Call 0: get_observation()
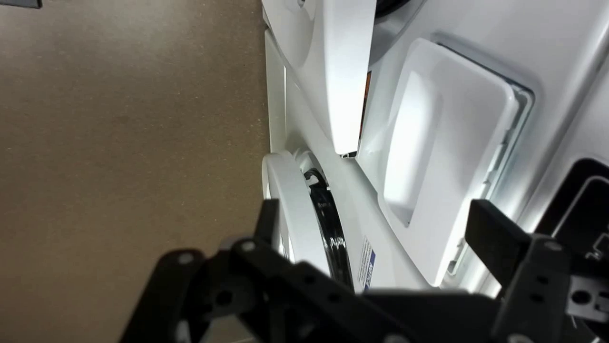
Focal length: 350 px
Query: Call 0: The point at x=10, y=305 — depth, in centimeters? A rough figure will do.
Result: Roughly 121 centimetres
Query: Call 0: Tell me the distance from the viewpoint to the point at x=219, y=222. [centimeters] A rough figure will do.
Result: Roughly 125 centimetres
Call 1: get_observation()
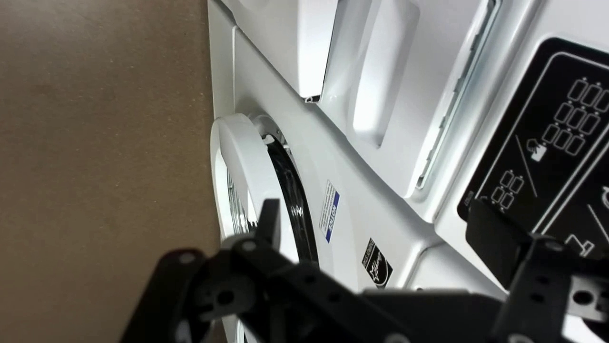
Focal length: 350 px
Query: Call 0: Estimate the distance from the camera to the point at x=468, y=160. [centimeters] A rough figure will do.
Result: Roughly 18 centimetres
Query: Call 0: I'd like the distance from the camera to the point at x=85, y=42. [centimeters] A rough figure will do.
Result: Roughly 85 centimetres
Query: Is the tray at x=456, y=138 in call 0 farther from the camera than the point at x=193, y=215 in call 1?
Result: Nope
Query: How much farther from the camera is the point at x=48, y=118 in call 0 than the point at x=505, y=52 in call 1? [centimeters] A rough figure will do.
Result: 74 centimetres
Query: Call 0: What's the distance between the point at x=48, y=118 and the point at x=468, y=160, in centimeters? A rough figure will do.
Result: Roughly 107 centimetres
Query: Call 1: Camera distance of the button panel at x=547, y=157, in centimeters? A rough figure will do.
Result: Roughly 16 centimetres
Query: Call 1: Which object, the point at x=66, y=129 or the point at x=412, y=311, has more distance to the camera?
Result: The point at x=66, y=129
